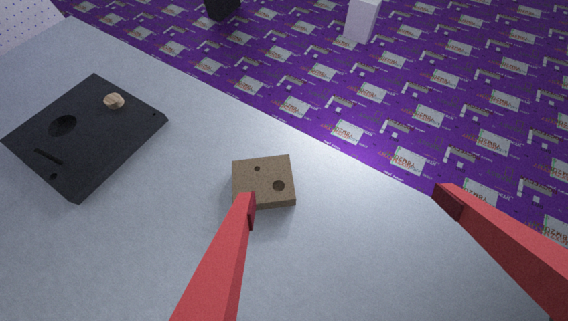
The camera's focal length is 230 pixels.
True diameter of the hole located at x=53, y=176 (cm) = 1.4
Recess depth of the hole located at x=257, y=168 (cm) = 0.5
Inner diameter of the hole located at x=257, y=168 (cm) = 1.0
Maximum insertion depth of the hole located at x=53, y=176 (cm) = 0.6
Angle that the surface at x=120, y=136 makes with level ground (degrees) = 0
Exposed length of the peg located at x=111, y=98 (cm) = 1.3
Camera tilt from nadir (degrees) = 27
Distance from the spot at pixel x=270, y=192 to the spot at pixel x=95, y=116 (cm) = 38.0
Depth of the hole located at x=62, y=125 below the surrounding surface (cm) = 1.6
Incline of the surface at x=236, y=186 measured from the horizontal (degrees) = 0
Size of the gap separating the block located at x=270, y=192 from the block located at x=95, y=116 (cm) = 18.2
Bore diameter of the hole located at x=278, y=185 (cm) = 1.9
